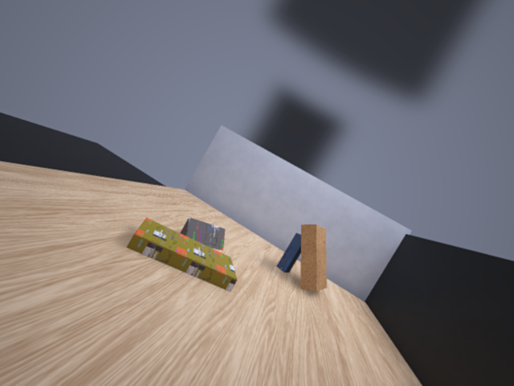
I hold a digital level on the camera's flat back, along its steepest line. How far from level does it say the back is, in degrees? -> 88 deg
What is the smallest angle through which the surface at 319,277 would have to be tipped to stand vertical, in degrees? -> 31 deg
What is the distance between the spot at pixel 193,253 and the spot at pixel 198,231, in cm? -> 15 centimeters
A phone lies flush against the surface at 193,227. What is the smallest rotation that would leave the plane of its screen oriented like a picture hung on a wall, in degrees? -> 37 deg
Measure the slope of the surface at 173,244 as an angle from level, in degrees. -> 0 deg
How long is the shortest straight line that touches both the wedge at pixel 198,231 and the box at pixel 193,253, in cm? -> 4 centimeters
